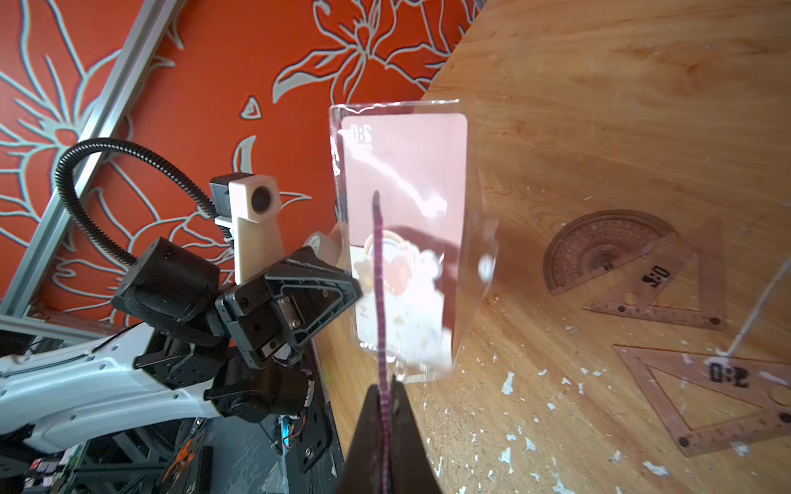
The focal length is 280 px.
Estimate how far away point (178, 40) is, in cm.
44.8
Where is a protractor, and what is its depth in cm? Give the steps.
Position in the image: (603, 248)
Endpoints: (591, 213), (615, 267)
Size in the image = sqrt((615 - 591)^2 + (267 - 213)^2) = 59 px
Physical size ≈ 5.3 cm
Depth = focal length * physical size / size in the image = 280 * 5.3 / 59 = 25.2 cm
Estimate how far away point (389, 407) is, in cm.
8.4
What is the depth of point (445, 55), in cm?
63.9
